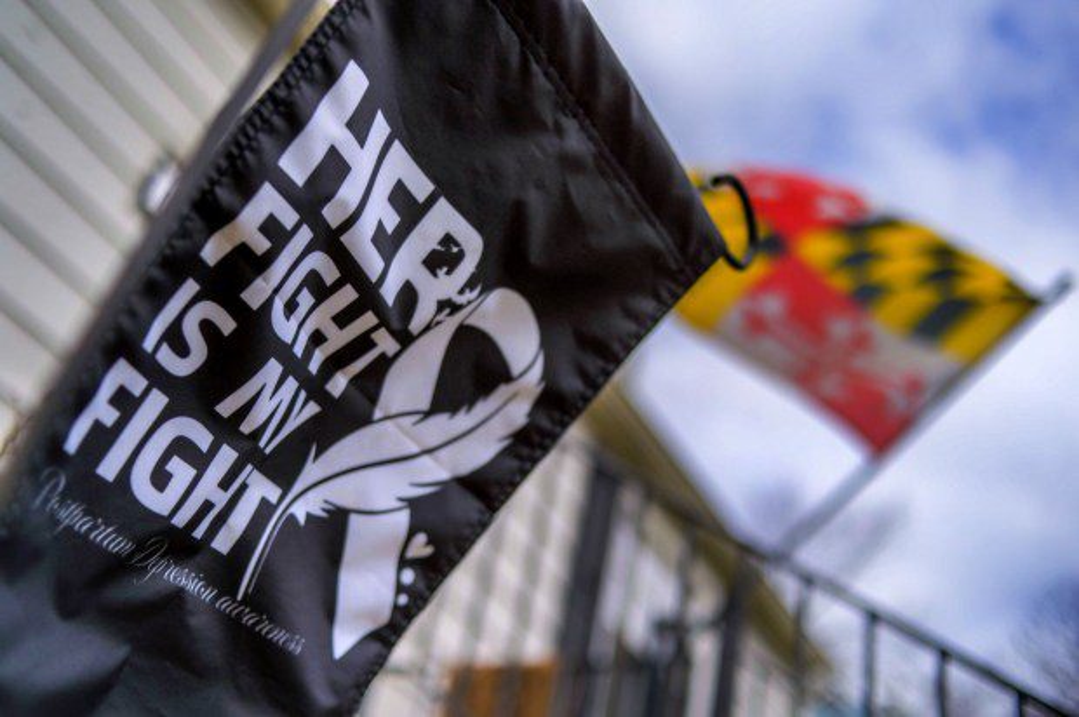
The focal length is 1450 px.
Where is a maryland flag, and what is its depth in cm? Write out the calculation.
Position in the image: (850, 301)
Edge pixels: (693, 176), (982, 354)
Apparent size = sqrt((982 - 693)**2 + (354 - 176)**2) = 339 px
Physical size ~ 95.0 cm
Depth = focal length * physical size / apparent size = 1450 * 95.0 / 339 = 406.3 cm
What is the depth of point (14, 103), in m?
2.148
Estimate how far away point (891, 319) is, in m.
4.054
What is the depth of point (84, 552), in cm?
145.2
